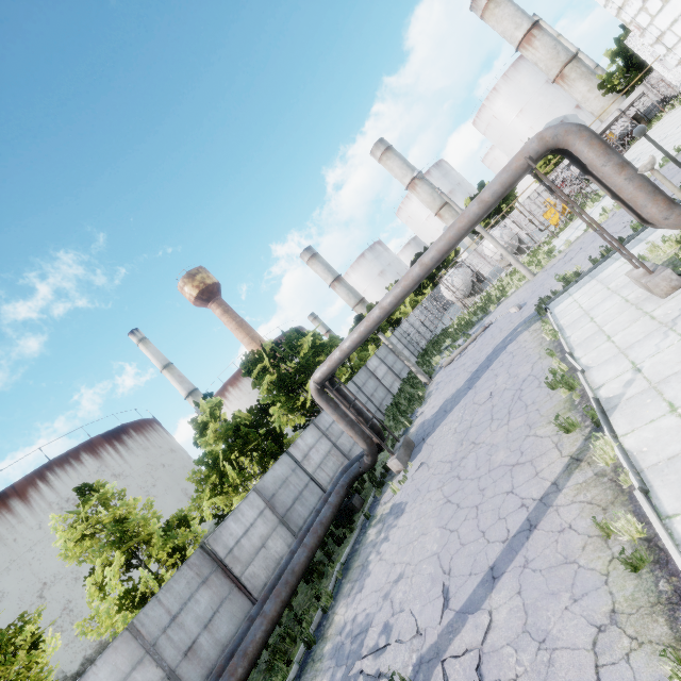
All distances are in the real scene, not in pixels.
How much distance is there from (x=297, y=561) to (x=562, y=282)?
54.9 feet

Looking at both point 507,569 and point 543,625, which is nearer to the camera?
point 543,625

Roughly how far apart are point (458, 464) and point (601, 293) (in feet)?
26.6

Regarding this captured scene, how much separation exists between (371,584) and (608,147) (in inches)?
498

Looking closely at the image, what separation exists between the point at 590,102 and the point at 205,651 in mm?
103379

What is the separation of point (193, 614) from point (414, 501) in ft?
26.7

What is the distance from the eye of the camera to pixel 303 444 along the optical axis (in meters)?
18.6

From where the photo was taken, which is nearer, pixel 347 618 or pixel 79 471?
pixel 347 618

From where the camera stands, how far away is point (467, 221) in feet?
33.0

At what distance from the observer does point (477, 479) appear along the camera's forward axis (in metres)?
9.05

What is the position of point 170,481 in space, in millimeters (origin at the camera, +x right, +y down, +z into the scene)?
(-36386, 30227, 73000)

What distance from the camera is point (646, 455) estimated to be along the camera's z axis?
5637 millimetres

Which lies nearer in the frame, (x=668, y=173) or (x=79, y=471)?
(x=668, y=173)

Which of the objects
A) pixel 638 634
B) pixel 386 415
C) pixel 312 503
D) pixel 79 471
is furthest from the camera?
pixel 79 471

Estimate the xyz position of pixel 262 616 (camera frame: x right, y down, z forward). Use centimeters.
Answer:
(-223, 786, 970)

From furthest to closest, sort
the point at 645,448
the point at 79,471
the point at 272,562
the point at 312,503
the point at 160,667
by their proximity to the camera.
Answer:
1. the point at 79,471
2. the point at 312,503
3. the point at 272,562
4. the point at 160,667
5. the point at 645,448

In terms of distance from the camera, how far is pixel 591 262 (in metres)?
15.1

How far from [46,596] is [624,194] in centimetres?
8219

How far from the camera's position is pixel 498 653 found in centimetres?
499

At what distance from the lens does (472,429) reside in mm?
11695

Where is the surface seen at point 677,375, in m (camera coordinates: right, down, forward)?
(6.40, 0.66, 6.47)

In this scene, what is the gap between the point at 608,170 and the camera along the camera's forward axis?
8.49 meters

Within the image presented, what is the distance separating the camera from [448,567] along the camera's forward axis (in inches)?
286
